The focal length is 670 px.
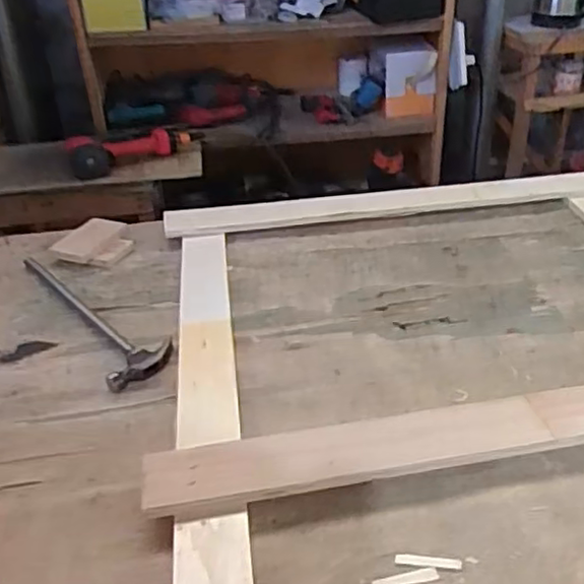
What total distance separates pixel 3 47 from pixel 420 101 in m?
1.21

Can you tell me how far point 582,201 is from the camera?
3.928 ft

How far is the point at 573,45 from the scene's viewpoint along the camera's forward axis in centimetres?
195.5

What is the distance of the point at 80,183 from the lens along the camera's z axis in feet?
4.98

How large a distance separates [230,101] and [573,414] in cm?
150.9

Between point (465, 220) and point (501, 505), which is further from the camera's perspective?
point (465, 220)

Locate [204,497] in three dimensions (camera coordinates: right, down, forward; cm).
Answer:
(-8.5, 20.0, 67.2)

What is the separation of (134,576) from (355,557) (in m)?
0.20

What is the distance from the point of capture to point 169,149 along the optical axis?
1618mm

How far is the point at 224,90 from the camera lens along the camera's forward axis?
6.562 ft

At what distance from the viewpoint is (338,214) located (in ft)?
3.78

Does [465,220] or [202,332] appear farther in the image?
[465,220]

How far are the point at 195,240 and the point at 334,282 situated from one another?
251mm

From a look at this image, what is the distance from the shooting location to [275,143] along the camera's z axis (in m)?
1.90

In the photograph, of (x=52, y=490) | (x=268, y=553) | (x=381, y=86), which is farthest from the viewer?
(x=381, y=86)

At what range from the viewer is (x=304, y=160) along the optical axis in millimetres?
2010

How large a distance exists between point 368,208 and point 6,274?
1.955 ft

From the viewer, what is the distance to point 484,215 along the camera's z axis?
3.917ft

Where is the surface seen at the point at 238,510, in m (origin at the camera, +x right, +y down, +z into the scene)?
(-0.052, 0.213, 0.671)

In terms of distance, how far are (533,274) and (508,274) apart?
1.58 inches

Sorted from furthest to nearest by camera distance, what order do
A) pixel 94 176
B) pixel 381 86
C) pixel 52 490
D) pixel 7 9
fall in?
pixel 381 86, pixel 7 9, pixel 94 176, pixel 52 490

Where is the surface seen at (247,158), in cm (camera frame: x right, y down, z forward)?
(-13.2, -39.6, 197.8)

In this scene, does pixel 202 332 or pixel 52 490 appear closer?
pixel 52 490
